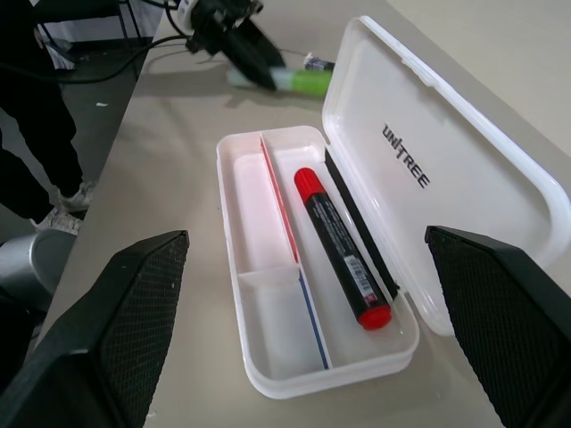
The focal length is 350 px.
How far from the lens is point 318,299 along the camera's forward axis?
17.8 centimetres

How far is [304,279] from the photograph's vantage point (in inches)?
6.89

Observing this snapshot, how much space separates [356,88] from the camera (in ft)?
0.70

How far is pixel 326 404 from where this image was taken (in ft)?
0.48

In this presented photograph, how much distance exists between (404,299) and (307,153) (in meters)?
0.13

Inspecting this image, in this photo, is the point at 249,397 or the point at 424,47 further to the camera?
the point at 424,47

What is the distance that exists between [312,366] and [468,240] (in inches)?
3.91

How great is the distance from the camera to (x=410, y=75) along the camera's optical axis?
0.531 ft

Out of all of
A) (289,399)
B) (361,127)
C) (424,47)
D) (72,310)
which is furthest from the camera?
(424,47)

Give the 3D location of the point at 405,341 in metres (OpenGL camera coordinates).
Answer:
(0.057, -0.058, -0.159)

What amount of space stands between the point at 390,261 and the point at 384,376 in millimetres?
55

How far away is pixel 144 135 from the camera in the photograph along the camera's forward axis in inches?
10.97

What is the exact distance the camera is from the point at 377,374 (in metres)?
0.15

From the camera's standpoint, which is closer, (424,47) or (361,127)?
(361,127)

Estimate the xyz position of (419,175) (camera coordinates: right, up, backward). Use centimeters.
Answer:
(6.4, 1.8, -16.1)

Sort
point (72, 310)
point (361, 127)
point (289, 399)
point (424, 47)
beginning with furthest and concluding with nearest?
point (424, 47), point (361, 127), point (289, 399), point (72, 310)

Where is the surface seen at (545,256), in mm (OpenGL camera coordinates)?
(75, -12, -98)

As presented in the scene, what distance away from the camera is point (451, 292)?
0.09 metres

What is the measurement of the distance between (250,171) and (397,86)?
0.11 meters

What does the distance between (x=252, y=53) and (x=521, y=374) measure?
0.29m

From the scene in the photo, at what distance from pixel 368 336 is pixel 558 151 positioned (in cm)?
24.7

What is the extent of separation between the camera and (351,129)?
225 mm
